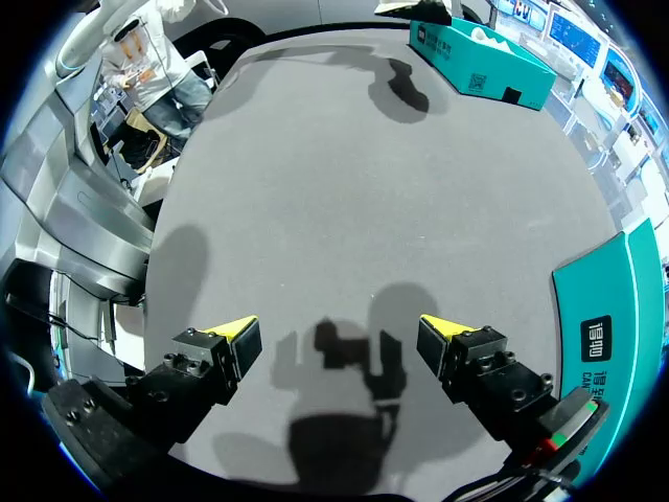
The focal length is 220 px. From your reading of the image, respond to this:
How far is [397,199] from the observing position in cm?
26.4

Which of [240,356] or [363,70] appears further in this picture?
[363,70]

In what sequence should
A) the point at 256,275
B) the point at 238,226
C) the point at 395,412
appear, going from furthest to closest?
the point at 238,226, the point at 256,275, the point at 395,412

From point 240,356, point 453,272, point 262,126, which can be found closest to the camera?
point 240,356

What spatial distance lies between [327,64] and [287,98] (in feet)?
0.63

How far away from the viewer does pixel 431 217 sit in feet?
0.82

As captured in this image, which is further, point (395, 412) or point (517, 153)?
point (517, 153)

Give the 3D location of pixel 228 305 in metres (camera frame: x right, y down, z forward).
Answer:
(-0.132, 0.077, 0.233)

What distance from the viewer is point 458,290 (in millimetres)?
214

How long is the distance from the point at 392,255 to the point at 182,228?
0.31 m

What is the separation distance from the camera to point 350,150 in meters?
0.30

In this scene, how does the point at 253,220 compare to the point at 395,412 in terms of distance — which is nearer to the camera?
the point at 395,412

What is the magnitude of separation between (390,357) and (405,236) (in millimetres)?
133

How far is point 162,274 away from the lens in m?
0.26

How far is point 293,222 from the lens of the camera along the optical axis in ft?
0.88

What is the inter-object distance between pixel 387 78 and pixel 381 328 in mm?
483

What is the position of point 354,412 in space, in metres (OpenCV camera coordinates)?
(0.016, 0.175, 0.176)

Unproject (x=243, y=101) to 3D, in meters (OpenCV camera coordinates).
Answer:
(-0.223, -0.323, 0.406)

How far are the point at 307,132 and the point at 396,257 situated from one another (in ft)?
0.80

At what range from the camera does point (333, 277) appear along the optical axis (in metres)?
0.23

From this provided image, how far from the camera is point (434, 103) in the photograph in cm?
34.0

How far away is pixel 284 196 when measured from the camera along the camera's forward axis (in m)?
0.28

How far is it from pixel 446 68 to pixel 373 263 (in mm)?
496
